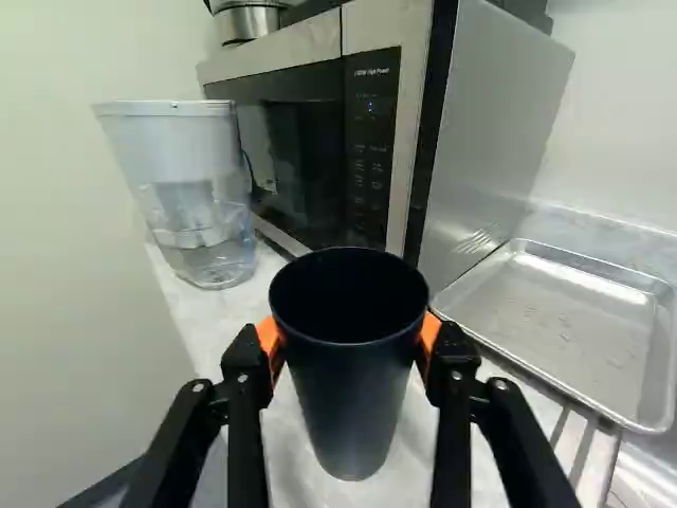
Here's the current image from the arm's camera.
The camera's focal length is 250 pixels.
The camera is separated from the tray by 34.0 cm.
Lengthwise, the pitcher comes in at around 25.5 cm.
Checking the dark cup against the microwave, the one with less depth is the dark cup.
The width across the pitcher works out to 15.4 cm.
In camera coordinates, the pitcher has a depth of 31.7 cm.
